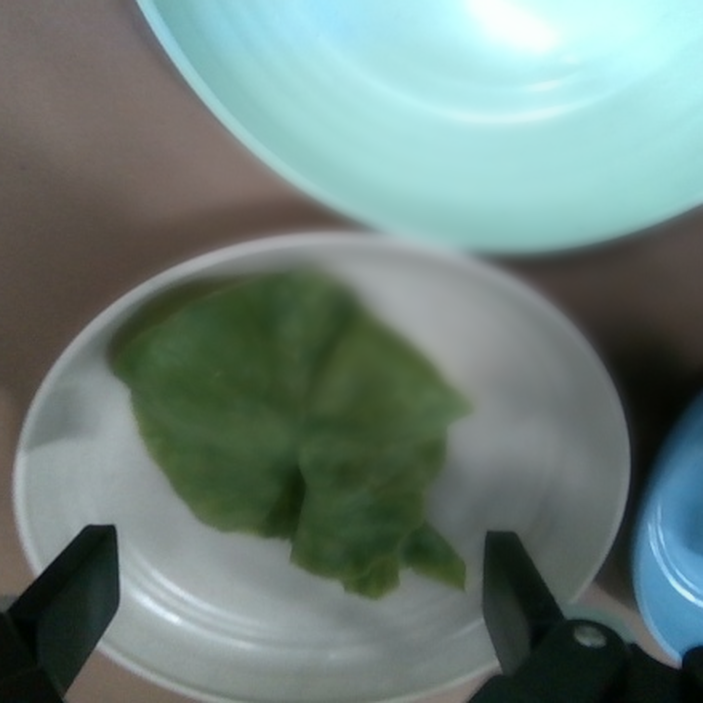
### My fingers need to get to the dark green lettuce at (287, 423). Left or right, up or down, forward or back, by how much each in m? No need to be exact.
Estimate: 0.01 metres left, 0.03 metres up and 0.03 metres forward.

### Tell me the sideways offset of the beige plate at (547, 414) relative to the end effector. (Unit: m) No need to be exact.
It's 0.08 metres right.

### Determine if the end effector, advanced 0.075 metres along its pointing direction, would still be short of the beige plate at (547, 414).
no

